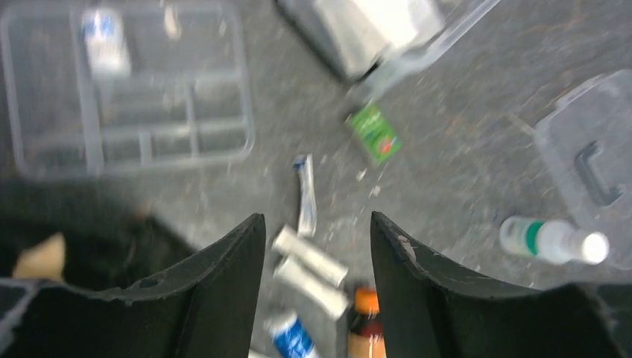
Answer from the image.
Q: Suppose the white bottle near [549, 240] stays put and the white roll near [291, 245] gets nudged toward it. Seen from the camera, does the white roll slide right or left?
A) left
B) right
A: B) right
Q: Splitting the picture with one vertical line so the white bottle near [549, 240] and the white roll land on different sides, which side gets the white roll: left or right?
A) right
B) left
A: B) left
